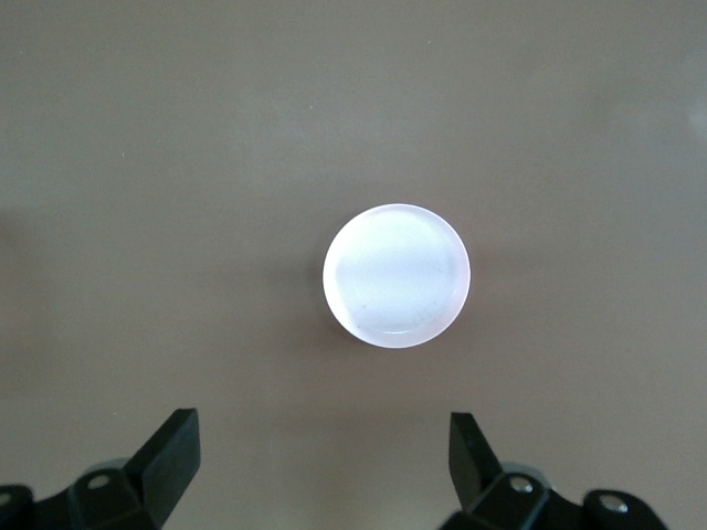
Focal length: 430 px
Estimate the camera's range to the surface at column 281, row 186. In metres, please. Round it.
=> 0.53
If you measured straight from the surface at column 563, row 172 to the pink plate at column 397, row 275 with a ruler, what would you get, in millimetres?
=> 246
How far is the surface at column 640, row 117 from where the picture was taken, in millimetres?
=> 524
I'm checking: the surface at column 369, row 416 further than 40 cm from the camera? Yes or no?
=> yes
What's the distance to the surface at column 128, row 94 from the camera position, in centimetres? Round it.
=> 51
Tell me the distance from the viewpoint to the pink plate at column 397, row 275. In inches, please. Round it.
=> 22
